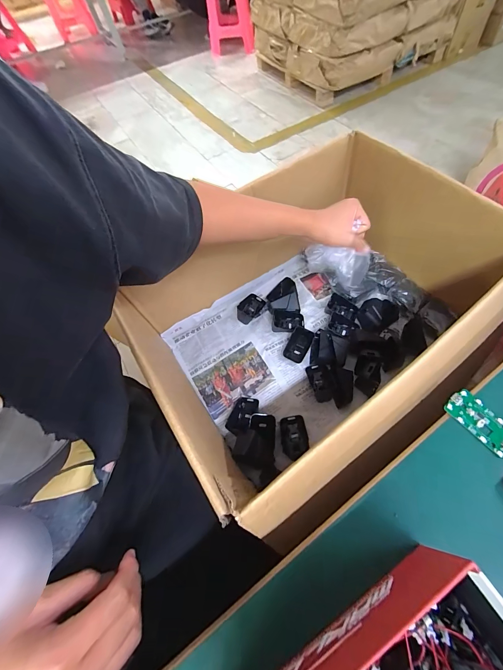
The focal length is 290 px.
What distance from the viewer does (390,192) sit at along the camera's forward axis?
0.500 m

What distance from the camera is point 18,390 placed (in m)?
0.230

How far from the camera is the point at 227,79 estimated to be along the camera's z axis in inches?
73.26

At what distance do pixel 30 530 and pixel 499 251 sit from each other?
2.037 feet

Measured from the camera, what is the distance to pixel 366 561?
0.237 metres

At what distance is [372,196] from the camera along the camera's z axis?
1.757 feet

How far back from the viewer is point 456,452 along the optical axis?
26.1 cm

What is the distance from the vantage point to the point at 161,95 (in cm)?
196.7

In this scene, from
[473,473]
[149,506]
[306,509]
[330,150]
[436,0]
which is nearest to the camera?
[473,473]

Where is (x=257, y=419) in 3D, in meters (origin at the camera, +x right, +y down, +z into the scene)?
(0.017, 0.142, 0.519)

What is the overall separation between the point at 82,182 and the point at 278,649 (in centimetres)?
35.6

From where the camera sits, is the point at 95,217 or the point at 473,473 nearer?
the point at 95,217

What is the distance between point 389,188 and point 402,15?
168.4cm

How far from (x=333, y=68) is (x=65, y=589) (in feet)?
7.049

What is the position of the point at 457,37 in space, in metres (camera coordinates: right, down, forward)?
(1.257, -1.811, 1.478)

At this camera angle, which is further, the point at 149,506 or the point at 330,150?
the point at 330,150

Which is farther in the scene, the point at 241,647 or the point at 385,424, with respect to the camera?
the point at 385,424

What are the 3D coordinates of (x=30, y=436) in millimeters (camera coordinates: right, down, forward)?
(-154, 69, 230)

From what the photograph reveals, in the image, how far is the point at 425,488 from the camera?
26.3 cm

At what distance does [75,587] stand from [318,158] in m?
0.619

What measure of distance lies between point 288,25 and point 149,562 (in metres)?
2.353

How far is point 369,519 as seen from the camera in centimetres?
25.4

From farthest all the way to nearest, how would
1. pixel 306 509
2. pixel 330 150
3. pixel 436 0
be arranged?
pixel 436 0
pixel 330 150
pixel 306 509
